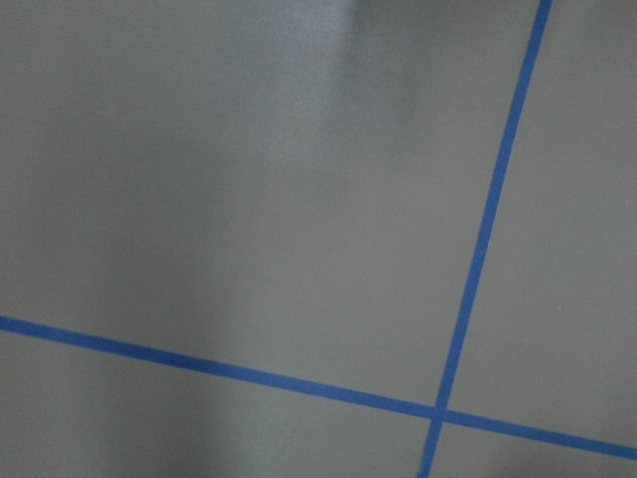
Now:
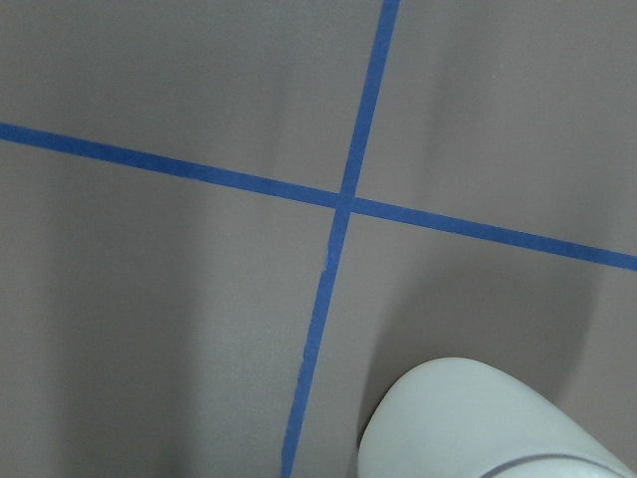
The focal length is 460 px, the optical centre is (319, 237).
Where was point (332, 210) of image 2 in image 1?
[428, 420]
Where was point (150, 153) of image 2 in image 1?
[289, 377]
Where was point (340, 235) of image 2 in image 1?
[436, 442]
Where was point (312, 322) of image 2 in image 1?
out of view
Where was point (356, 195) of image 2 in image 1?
[448, 409]
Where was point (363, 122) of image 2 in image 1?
[456, 352]
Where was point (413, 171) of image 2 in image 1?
[494, 390]
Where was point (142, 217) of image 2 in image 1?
[278, 429]
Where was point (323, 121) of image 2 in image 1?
[426, 351]
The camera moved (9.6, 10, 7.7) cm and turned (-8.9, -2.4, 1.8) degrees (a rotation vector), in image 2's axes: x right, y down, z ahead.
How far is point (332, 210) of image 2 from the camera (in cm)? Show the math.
Same point in image 1: (428, 420)
Lens distortion: small
With the camera's turn undone = (428, 420) rotated by (8.9, 2.4, -1.8) degrees = (447, 339)
Disparity in y = 339 - 210 = 129 px
Pixels from centre = 339 - 237 = 102 px
Depth = (focal length × move down - pixels from centre × move ahead) / disparity = (460 × 10 - 102 × 7.7) / 129 = (4600 - 785.4) / 129 = 3814.6 / 129 = 29.6 cm
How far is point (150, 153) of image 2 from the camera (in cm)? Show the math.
Same point in image 1: (289, 377)
Lens distortion: small
With the camera's turn undone = (289, 377) rotated by (8.9, 2.4, -1.8) degrees = (312, 302)
Disparity in x = 312 - 150 = 162 px
Pixels from centre = 312 - 319 = -7 px
Depth = (focal length × move right - pixels from centre × move ahead) / disparity = (460 × 9.6 - (-7) × 7.7) / 162 = (4416 - (-53.9)) / 162 = 4469.9 / 162 = 27.6 cm
